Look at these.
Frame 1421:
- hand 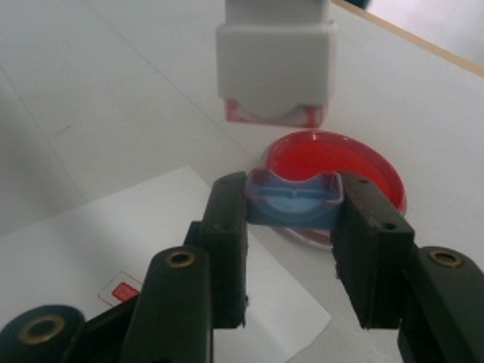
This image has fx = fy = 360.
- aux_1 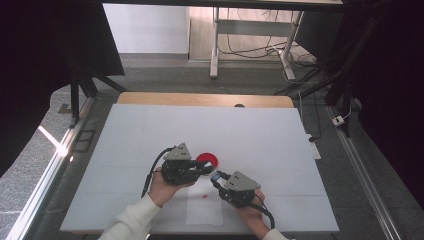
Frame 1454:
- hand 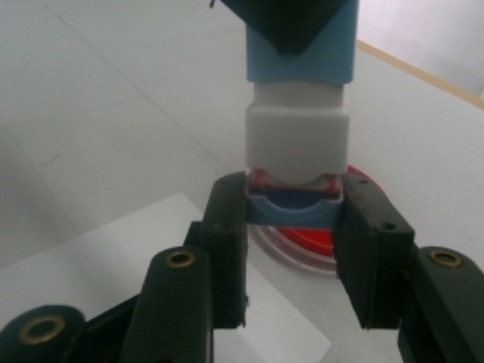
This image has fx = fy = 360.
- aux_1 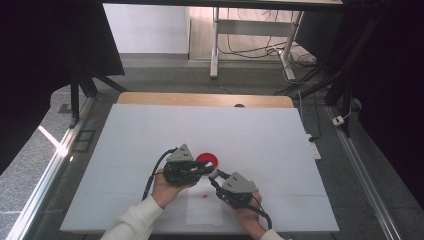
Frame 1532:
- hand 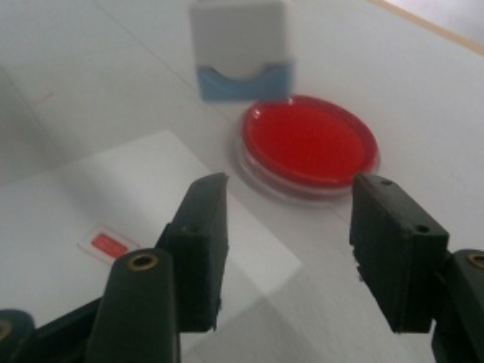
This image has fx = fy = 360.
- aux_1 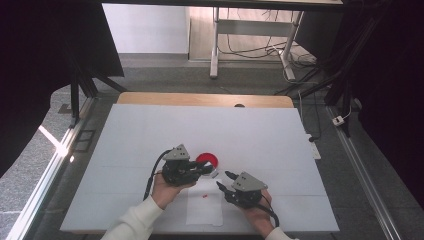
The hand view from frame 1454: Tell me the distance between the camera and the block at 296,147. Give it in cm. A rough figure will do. approximately 8 cm
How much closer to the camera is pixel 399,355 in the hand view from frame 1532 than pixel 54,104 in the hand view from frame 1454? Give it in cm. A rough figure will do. 11 cm
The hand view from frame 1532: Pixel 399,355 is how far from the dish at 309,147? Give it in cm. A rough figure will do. approximately 10 cm
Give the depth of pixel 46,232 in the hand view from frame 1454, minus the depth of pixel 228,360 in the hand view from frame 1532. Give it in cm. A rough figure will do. 4 cm
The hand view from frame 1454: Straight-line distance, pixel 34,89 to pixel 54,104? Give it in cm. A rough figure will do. approximately 2 cm
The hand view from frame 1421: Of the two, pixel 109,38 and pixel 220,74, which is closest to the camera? pixel 220,74
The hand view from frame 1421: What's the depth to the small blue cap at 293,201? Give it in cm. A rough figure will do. approximately 8 cm
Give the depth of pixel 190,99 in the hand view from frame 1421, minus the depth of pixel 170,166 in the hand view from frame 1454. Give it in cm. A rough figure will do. 3 cm
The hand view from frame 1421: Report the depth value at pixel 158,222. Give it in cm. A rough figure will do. approximately 17 cm
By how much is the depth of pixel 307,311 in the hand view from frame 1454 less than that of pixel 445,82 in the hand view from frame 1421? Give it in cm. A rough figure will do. 17 cm
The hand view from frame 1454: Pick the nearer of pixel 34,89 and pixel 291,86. pixel 291,86
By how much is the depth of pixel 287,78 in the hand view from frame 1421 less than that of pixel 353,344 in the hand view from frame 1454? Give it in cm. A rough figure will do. 7 cm
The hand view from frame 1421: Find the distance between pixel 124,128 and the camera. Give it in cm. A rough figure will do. approximately 21 cm
